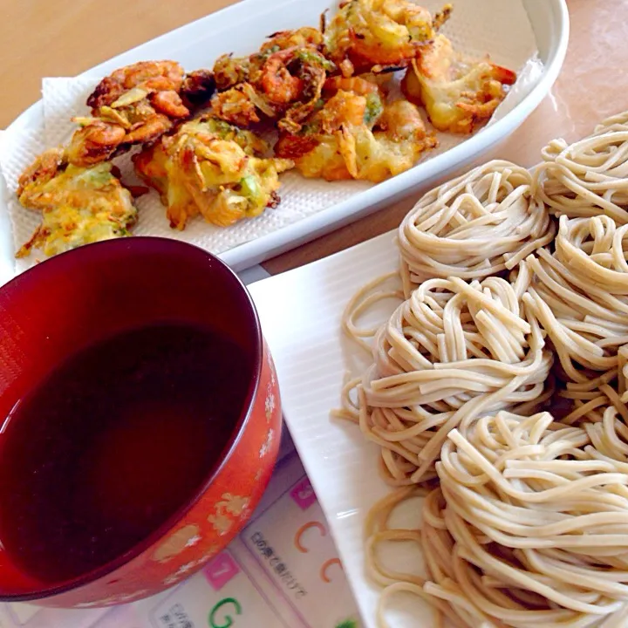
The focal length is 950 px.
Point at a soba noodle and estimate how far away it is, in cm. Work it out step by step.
Location: (448, 370)
Opposite edges: (375, 441), (518, 300)
Apparent size = √((518 − 375)² + (441 − 300)²) = 201 px
Actual size ≈ 7.6 cm
Depth = focal length × actual size ÷ apparent size = 950 × 7.6 ÷ 201 = 35.9 cm
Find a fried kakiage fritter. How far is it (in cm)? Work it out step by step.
Location: (212, 173)
Opposite edges: (135, 166), (278, 180)
Apparent size = √((278 − 135)² + (180 − 166)²) = 144 px
Actual size ≈ 6.9 cm
Depth = focal length × actual size ÷ apparent size = 950 × 6.9 ÷ 144 = 45.5 cm
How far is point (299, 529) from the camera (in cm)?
36.1
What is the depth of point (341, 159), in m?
0.459
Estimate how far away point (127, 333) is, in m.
0.366
